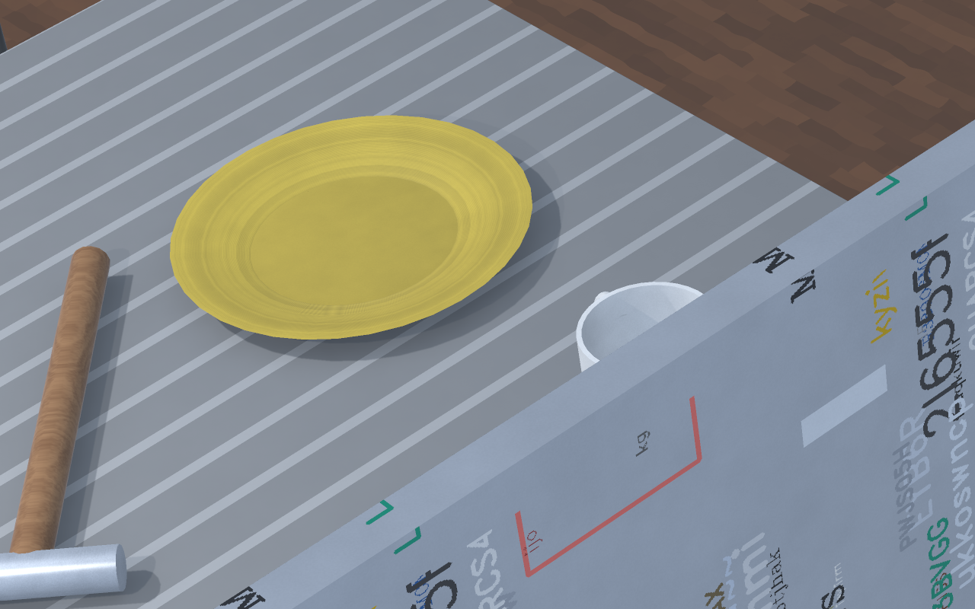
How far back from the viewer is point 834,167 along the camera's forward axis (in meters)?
3.292

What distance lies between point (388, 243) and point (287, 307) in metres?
0.086

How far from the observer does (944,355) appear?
1271 mm

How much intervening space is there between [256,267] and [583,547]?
0.920 m

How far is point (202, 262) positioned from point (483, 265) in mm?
183

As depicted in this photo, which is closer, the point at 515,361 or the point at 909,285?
the point at 909,285

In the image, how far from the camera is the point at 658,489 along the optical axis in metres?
1.191

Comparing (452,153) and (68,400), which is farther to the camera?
(452,153)

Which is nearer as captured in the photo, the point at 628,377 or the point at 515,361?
the point at 628,377

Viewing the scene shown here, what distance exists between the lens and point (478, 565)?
45.00 inches

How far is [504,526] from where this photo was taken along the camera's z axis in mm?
1143

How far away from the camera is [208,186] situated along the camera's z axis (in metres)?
2.126

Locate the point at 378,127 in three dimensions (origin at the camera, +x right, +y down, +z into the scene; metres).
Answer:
(-0.072, -0.117, 2.155)

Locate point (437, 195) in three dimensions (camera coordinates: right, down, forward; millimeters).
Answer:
(-32, -71, 2106)

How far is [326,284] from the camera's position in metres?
2.048

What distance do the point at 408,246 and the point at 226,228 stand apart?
12.3 cm

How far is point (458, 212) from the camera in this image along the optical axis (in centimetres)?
208.6

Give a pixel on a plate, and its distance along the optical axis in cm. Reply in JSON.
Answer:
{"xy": [350, 227], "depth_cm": 209.1}
